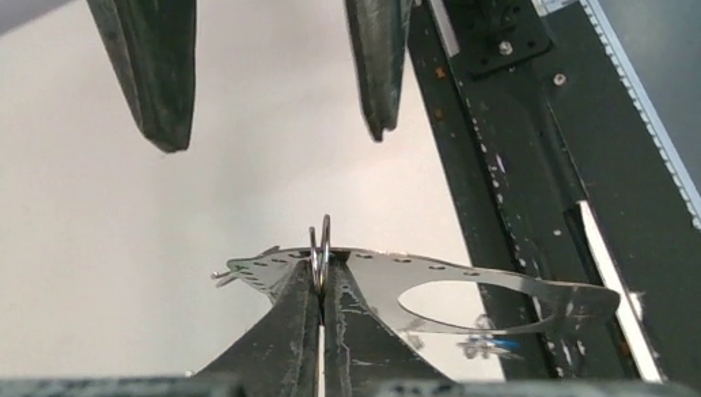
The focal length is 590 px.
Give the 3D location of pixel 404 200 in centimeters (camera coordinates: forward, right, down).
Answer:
(48.9, 4.4, 0.2)

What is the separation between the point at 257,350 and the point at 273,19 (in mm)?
581

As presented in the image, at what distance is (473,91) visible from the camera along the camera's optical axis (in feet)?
1.65

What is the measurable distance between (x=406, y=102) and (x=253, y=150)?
0.504 feet

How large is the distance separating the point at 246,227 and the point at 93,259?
0.17m

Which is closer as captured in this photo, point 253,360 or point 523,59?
point 253,360

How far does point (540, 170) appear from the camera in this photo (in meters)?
0.46

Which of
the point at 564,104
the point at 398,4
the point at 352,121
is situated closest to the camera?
the point at 398,4

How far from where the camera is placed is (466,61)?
0.51m

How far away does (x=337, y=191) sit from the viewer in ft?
1.68

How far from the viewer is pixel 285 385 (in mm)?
73

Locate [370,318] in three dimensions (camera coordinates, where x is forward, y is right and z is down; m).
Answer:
(0.104, 0.003, 0.021)

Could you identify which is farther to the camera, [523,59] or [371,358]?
[523,59]

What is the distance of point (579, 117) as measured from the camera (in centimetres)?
46.1

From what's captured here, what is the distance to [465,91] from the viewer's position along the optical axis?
50.5 cm

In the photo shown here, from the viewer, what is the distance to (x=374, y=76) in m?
0.10

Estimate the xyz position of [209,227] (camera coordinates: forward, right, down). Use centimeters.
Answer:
(54.3, -13.2, 2.7)

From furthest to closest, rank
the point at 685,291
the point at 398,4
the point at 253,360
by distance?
the point at 685,291, the point at 398,4, the point at 253,360

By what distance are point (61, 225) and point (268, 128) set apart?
0.817ft

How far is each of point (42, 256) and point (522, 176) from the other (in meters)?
0.48

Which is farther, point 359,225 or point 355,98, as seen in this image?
point 355,98

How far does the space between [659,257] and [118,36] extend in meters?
0.40

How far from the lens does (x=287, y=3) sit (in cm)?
62.8
